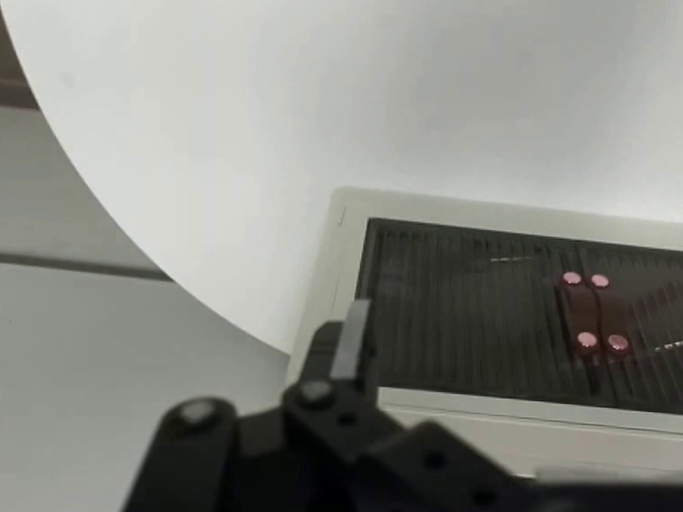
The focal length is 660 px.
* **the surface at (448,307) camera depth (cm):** 53
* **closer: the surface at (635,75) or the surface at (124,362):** surface at (635,75)
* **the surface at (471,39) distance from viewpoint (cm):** 56
